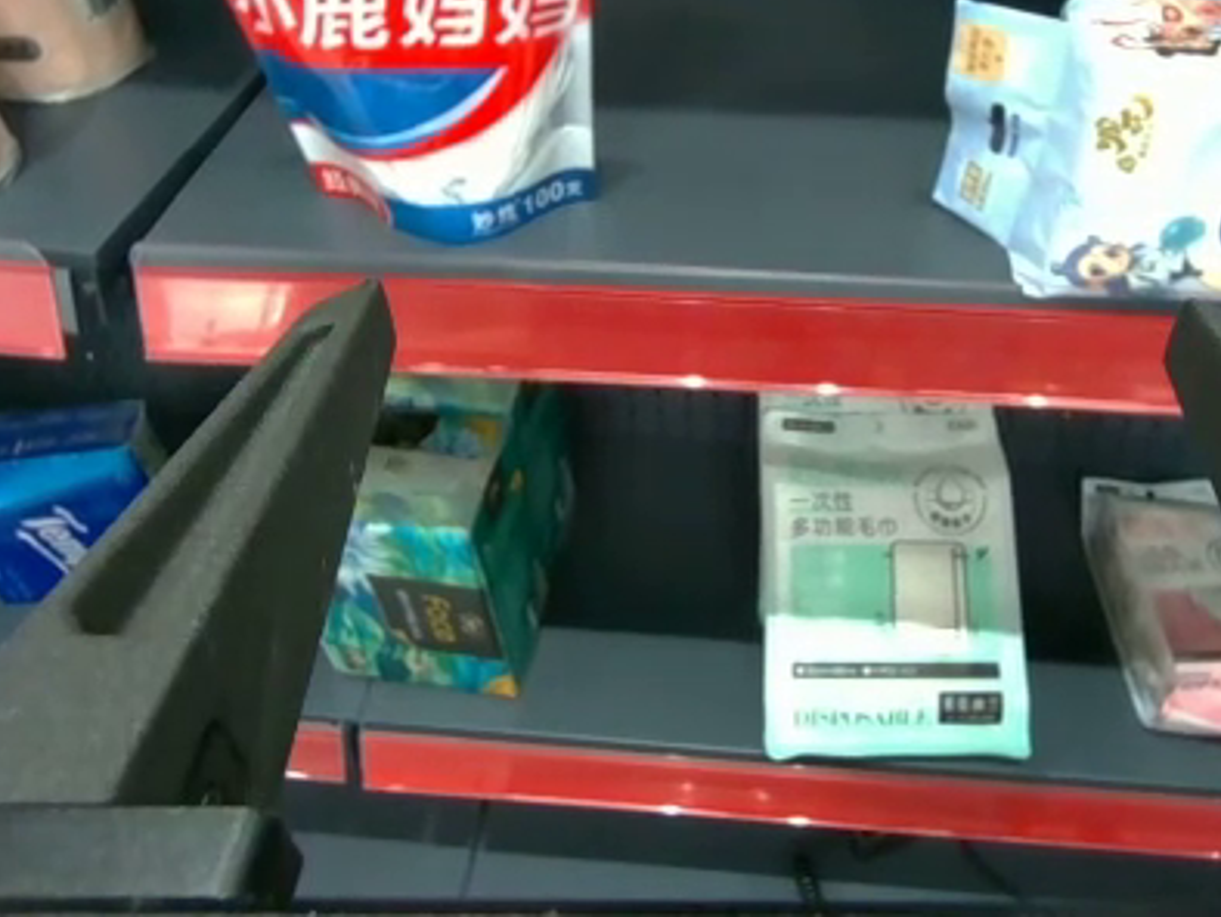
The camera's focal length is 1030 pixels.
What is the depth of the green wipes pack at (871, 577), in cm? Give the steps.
Actual span ~ 16.0 cm
Edge pixels: (763, 580), (1014, 575)
Span in pixels = sqrt((1014 - 763)**2 + (580 - 575)**2) = 251 px
Distance = focal length * actual span / span in pixels = 1030 * 16.0 / 251 = 65.7 cm
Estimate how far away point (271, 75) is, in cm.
38.7
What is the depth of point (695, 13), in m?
0.568
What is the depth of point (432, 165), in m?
0.388
